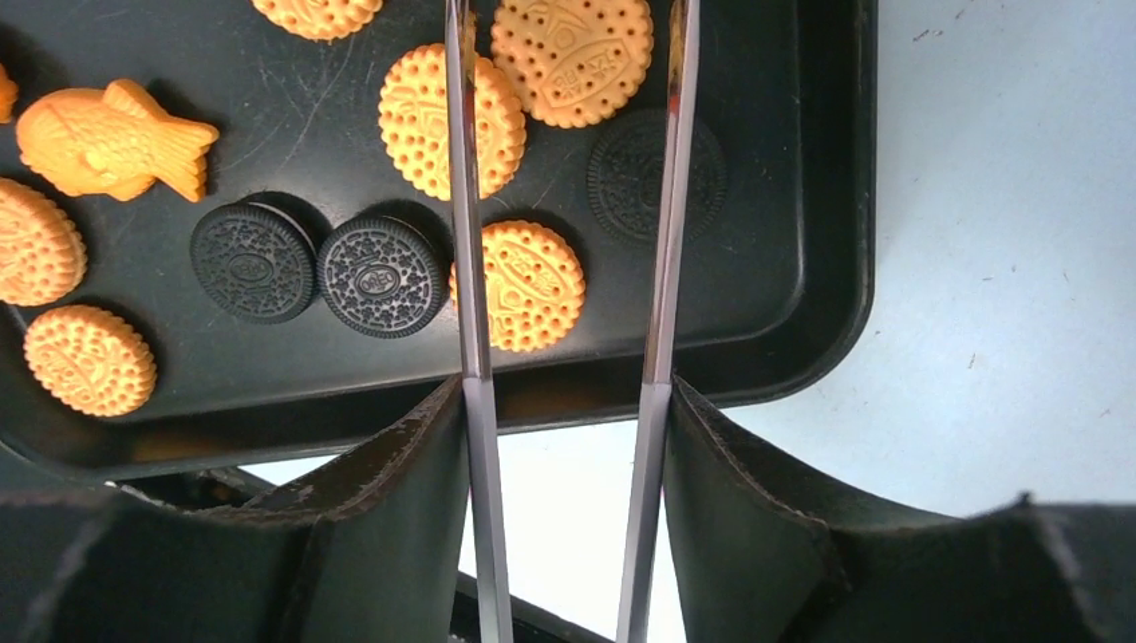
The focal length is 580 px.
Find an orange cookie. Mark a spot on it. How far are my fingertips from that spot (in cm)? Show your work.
Where the fingertips would meet: at (566, 387), depth: about 14.9 cm
Orange cookie: at (533, 284), depth: about 20.3 cm
Forward = object depth - fingertip depth = 20.3 - 14.9 = 5.4 cm
Right of the fingertips: about -1.2 cm
Down from the fingertips: about -3.0 cm
Straight-line distance = sqrt(forward^2 + right^2 + down^2) = sqrt(5.4^2 + (-1.2)^2 + (-3.0)^2) = 6.3 cm
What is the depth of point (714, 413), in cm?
11.3
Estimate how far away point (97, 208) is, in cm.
21.3
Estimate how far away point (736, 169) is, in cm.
19.3
